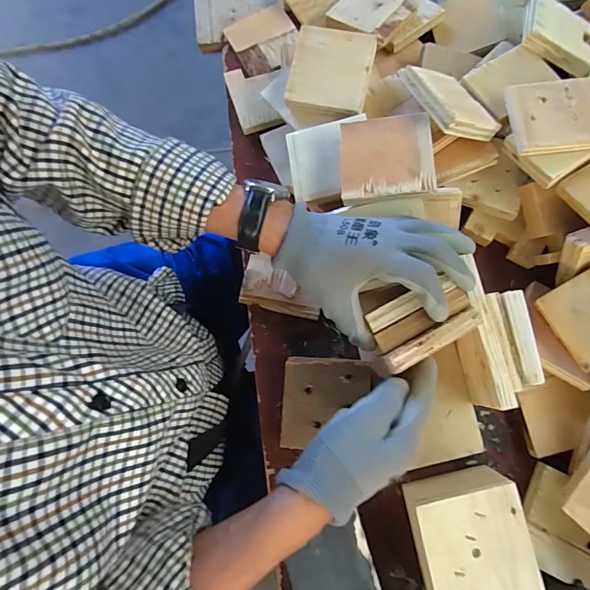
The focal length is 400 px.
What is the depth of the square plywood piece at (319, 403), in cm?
41.5
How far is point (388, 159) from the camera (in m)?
0.395
